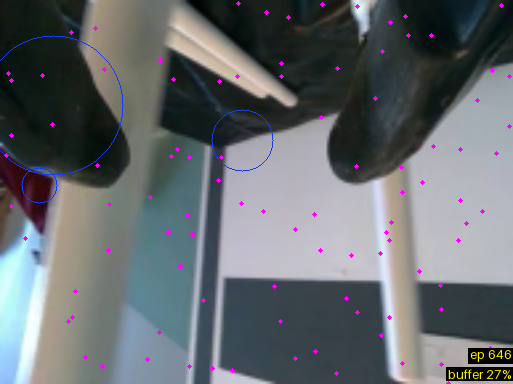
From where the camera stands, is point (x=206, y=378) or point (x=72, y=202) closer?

point (x=72, y=202)

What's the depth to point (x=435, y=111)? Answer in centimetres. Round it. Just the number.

6

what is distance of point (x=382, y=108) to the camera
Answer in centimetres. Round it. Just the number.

7

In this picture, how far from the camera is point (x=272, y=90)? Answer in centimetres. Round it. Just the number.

69

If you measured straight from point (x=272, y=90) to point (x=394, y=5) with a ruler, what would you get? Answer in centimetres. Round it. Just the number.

65

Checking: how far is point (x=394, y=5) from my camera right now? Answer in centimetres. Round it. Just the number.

6

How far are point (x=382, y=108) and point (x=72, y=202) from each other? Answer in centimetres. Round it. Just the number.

9

